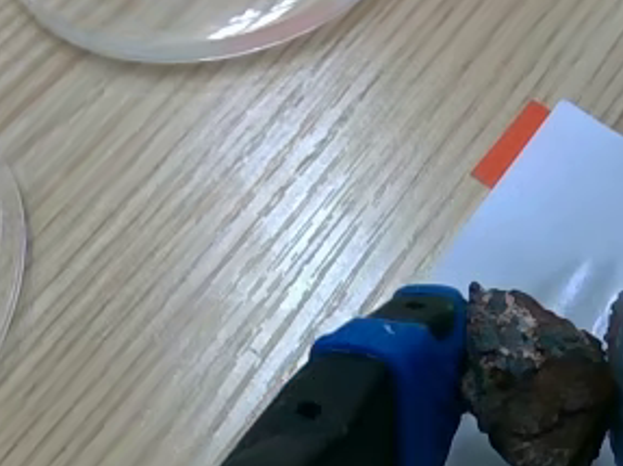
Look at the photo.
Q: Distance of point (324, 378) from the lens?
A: 10.5cm
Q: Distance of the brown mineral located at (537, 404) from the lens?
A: 12.0cm
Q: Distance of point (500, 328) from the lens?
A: 12.4cm
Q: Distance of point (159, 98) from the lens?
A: 16.7cm
